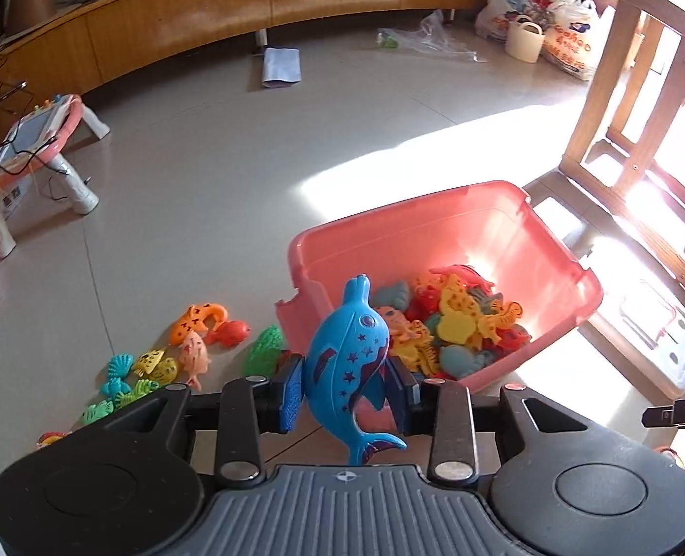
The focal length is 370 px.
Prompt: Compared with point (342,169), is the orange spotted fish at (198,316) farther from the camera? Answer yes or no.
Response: no

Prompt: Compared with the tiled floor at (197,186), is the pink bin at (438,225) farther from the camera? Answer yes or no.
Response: no

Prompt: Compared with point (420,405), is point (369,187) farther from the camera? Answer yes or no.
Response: yes

